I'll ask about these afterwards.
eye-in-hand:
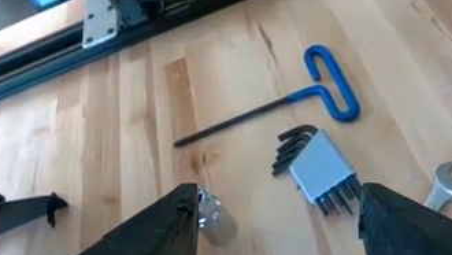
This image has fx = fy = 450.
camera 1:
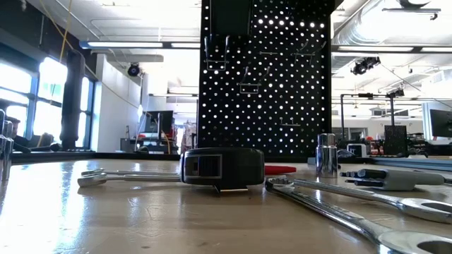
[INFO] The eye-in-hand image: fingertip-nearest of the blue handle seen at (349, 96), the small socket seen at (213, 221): The small socket.
